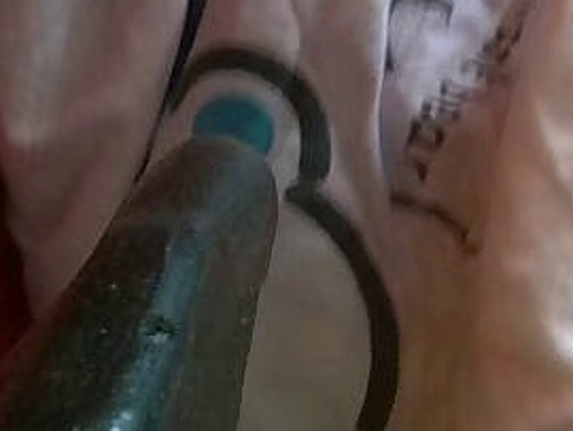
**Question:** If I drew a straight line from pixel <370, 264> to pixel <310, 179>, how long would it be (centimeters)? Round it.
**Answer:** Approx. 3 cm.

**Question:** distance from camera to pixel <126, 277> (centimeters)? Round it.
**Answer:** Approx. 7 cm.

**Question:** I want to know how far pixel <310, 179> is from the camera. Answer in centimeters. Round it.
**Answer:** Approx. 28 cm.

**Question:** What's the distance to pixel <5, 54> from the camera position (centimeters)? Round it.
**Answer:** Approx. 29 cm.

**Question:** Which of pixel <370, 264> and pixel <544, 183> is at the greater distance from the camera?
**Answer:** Pixel <370, 264>.

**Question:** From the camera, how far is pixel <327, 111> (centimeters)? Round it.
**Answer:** Approx. 28 cm.

